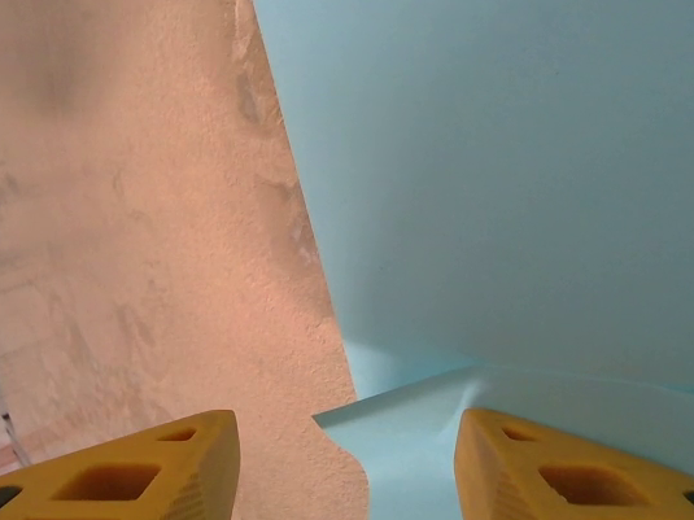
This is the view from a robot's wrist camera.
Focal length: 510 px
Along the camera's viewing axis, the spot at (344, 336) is 11.1 cm out.
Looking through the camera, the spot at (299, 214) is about 10.9 cm away.
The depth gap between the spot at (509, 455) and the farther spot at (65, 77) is 10.4 cm.
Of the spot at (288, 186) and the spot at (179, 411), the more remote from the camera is the spot at (179, 411).
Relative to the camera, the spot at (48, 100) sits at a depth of 19.5 cm.
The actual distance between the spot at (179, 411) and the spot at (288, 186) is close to 12.1 cm.
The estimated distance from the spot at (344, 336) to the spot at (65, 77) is 14.3 cm.
